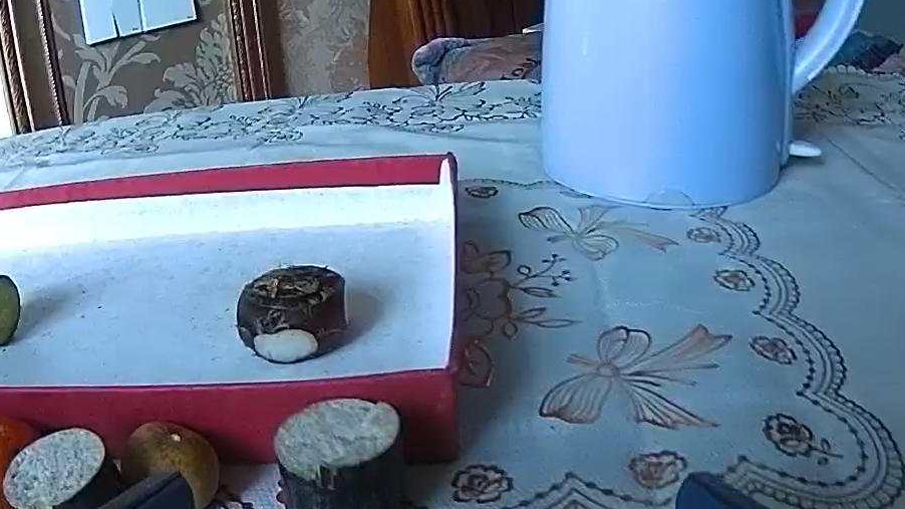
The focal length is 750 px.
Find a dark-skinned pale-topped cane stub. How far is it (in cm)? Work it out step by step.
Location: (294, 309)
Edge pixels: (236, 317), (346, 311)
Size in the image = √((346 − 236)² + (317 − 311)²) = 110 px
True size ≈ 4.1 cm
Distance from the camera = focal length × true size ÷ size in the image = 750 × 4.1 ÷ 110 = 28.0 cm
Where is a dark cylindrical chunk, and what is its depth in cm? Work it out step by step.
Location: (338, 455)
Edge pixels: (281, 478), (403, 468)
Size in the image = √((403 − 281)² + (478 − 468)²) = 122 px
True size ≈ 3.2 cm
Distance from the camera = focal length × true size ÷ size in the image = 750 × 3.2 ÷ 122 = 19.7 cm
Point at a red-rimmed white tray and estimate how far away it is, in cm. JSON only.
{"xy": [132, 273], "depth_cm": 35.1}
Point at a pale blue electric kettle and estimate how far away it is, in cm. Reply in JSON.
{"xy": [672, 60], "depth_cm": 36.9}
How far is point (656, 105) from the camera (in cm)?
37.9
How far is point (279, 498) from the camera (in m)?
0.215
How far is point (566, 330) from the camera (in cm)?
28.6
